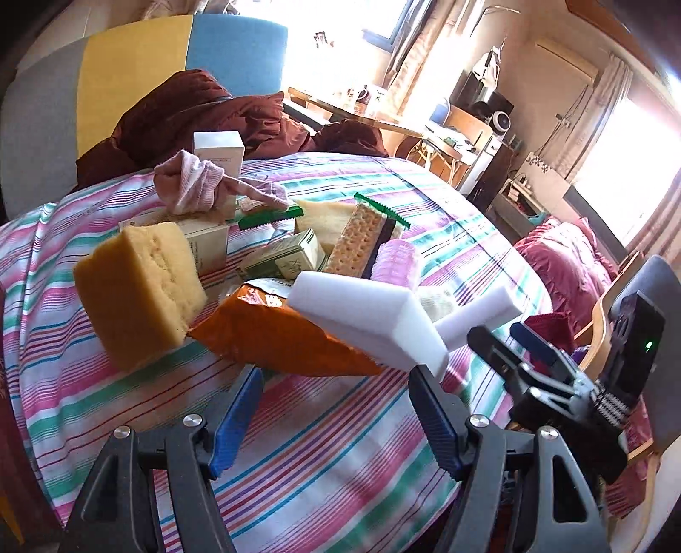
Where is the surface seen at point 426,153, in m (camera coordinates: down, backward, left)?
(-0.994, -1.535, -0.634)

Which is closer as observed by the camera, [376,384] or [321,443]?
[321,443]

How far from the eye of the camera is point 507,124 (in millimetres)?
1606

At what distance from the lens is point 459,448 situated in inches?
2.47

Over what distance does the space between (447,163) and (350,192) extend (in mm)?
1774

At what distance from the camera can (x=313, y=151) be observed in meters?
0.511

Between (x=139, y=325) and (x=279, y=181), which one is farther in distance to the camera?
(x=279, y=181)

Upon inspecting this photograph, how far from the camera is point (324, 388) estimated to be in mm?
190

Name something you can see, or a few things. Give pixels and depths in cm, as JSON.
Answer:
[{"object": "orange snack bag", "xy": [273, 336], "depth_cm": 15.2}, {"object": "cracker packet", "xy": [356, 240], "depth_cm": 20.4}, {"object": "pink cloth", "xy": [200, 187], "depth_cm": 17.8}, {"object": "white box", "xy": [219, 149], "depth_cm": 20.4}, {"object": "yellow sponge", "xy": [138, 294], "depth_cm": 10.6}, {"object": "striped tablecloth", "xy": [324, 460], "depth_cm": 15.4}]

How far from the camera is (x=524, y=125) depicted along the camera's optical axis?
172.4 cm

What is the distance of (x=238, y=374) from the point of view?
0.578 ft

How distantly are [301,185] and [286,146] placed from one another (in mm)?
110

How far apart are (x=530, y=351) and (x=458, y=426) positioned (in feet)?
0.652

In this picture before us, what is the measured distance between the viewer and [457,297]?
1.046 ft

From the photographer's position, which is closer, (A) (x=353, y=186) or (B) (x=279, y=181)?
(B) (x=279, y=181)

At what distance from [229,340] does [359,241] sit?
124 millimetres

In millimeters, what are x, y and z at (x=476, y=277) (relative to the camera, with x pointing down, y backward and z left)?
(-31, -369, -223)

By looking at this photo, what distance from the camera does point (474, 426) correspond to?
67 millimetres
